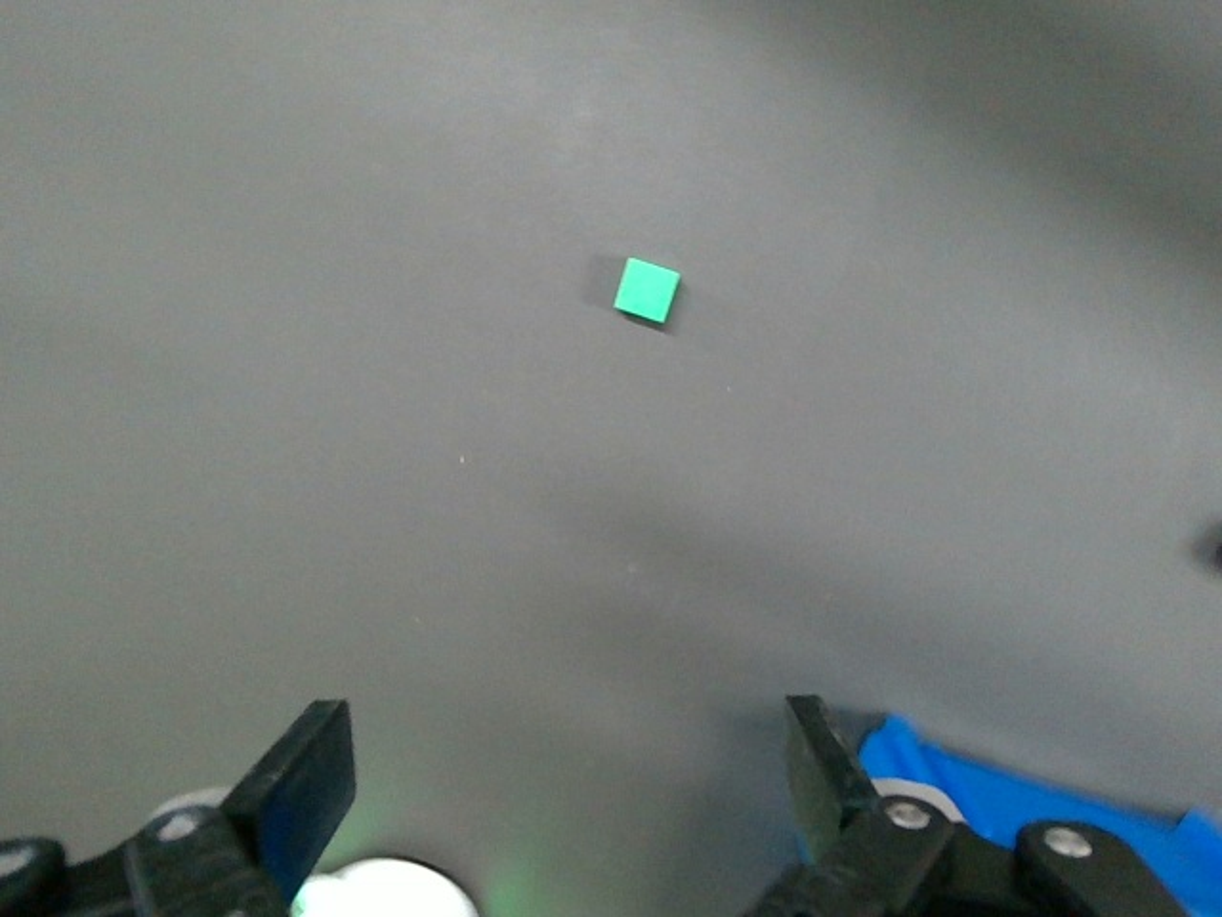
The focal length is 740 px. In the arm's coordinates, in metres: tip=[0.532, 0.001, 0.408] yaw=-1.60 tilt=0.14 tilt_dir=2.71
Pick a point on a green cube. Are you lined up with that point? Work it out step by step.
Green cube: pixel (646, 287)
Where the gripper would land: (632, 431)
Error right in the picture ≈ 0.012 m
Error up in the picture ≈ 0.106 m
Picture right, in the arm's axes = (cos(yaw), sin(yaw)) = (cos(-1.60), sin(-1.60)) = (-0.029, -1.000)
Picture up, in the arm's axes = (-sin(yaw), cos(yaw)) = (1.000, -0.029)
Move = error right × picture right + error up × picture up = 0.012 × (-0.029, -1.000) + 0.106 × (1.000, -0.029) = (0.106, -0.015) m
Target = tip + move = (0.532, 0.001) + (0.106, -0.015) = (0.638, -0.014) m
Distance to move = √(0.106² + (-0.015)²) = 0.107 m
Lined up (within 0.02 m)? 0.107 ≥ 0.02, so no
